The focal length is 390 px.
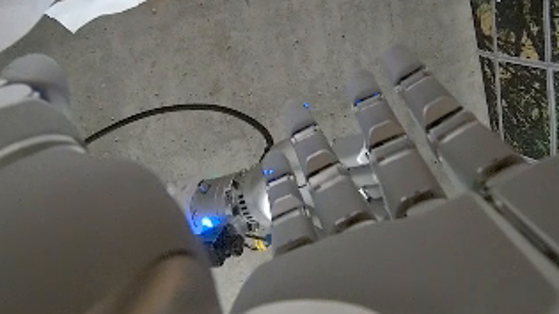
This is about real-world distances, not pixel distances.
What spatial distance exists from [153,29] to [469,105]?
74.3 centimetres

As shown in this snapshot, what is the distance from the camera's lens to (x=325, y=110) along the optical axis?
0.89m

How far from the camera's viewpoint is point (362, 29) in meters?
0.85

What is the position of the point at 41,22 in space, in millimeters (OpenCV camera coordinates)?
(-448, -238, 762)

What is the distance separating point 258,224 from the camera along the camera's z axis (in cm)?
41.5

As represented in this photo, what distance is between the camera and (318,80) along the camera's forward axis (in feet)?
2.85

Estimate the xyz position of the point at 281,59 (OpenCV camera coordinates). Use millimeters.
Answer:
(6, -197, 843)

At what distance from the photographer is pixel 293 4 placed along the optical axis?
0.82 metres

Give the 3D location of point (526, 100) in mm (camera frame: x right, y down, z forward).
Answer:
(493, -105, 749)

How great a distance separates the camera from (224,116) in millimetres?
857

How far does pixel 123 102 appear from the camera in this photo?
2.686 ft

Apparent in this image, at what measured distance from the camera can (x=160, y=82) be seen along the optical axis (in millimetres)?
819

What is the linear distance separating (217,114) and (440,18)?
0.55 m

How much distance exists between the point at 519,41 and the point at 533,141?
189mm

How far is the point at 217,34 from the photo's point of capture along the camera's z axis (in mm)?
809

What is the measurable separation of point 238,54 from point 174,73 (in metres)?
0.14
